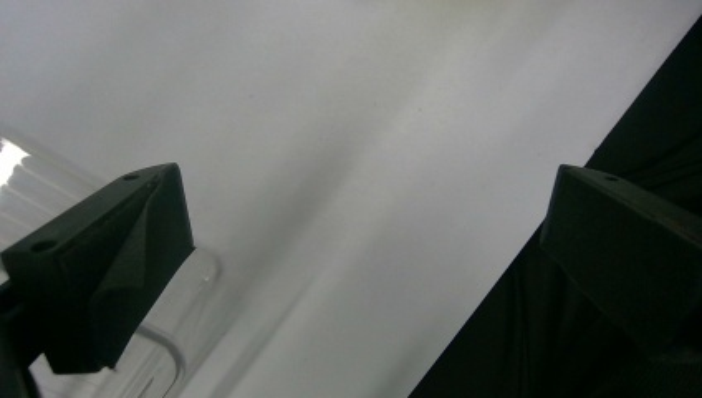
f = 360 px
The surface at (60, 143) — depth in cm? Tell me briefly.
14.7 centimeters from the camera.
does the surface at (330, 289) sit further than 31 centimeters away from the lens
No
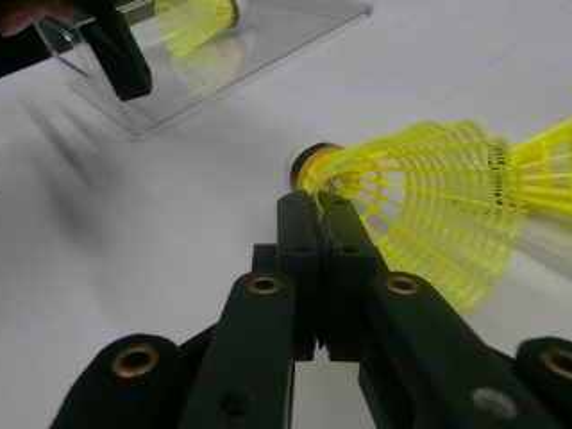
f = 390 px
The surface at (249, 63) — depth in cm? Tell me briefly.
31.3 centimeters from the camera.
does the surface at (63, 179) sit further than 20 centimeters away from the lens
Yes
